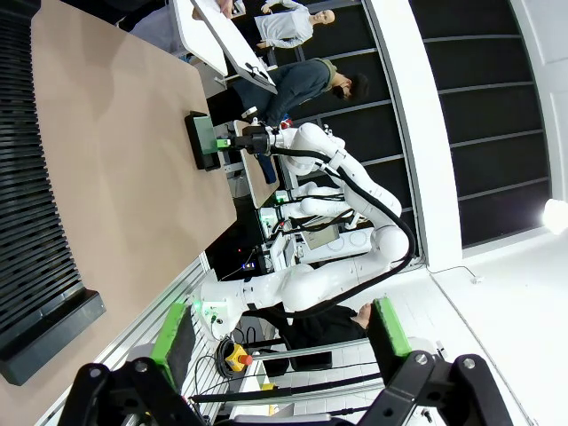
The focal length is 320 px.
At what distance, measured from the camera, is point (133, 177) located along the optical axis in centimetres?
59.1

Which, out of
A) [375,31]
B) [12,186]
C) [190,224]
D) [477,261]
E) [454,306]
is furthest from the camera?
[477,261]

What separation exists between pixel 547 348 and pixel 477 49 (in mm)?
4301

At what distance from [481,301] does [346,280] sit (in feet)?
11.679

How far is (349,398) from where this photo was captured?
2687 mm

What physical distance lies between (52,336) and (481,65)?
558.7 centimetres

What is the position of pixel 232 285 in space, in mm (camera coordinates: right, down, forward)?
(-175, 229, 1065)

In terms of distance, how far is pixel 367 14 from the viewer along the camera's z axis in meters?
4.023

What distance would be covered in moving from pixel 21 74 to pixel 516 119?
19.129ft

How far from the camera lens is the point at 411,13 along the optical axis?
12.461 ft

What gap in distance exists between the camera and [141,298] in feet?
1.749

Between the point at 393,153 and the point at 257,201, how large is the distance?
3.256m

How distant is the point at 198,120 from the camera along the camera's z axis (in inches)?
37.03

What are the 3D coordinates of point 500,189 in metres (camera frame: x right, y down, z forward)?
(3.565, -0.467, 4.460)

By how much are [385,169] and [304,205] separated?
3.097m

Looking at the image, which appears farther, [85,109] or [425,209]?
[425,209]

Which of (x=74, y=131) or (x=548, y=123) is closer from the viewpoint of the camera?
(x=74, y=131)

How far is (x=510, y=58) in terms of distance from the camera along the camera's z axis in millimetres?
3850

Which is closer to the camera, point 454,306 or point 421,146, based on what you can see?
point 454,306

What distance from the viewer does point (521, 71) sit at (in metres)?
3.884

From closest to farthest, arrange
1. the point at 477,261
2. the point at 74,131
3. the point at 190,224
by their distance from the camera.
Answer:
1. the point at 74,131
2. the point at 190,224
3. the point at 477,261

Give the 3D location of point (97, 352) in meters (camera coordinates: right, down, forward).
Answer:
(-0.271, 0.196, 0.384)

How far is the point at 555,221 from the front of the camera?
2.221 m
